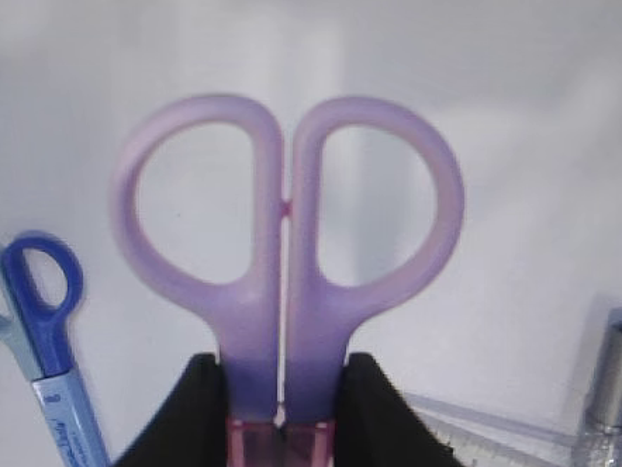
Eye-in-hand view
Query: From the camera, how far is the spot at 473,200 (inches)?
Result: 9.0 in
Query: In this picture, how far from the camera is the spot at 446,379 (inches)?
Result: 9.7 in
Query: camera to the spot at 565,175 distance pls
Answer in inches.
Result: 8.7 in
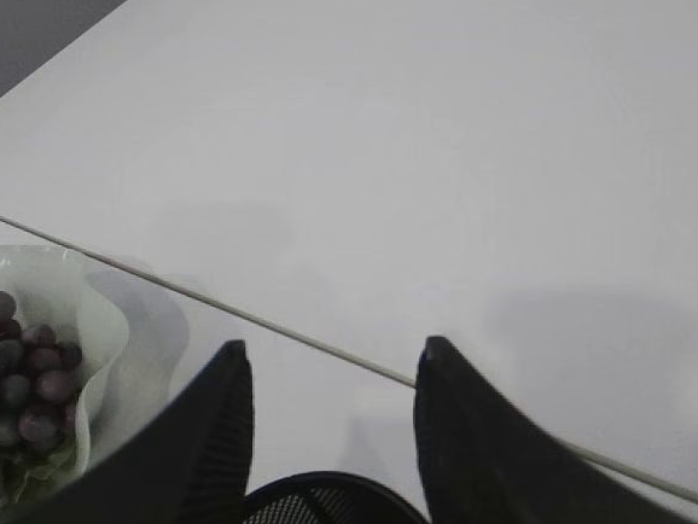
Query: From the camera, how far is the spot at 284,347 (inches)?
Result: 13.3 in
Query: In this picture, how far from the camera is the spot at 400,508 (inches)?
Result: 6.6 in
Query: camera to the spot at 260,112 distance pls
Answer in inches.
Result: 19.5 in
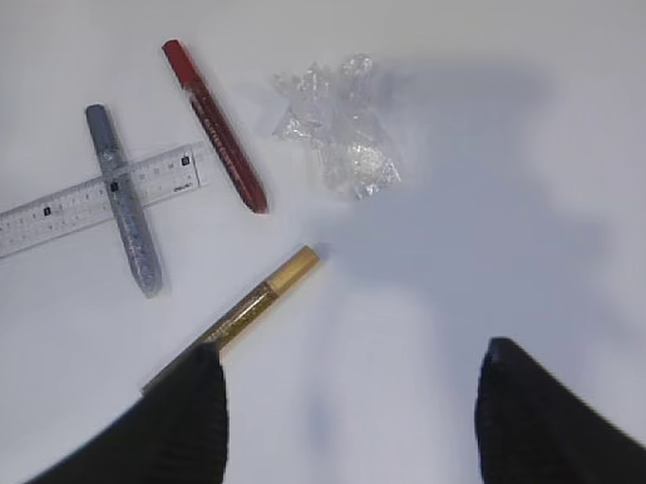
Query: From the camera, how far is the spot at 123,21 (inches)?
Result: 16.6 in
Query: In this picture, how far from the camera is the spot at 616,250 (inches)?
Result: 13.4 in
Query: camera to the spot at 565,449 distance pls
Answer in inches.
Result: 3.1 in
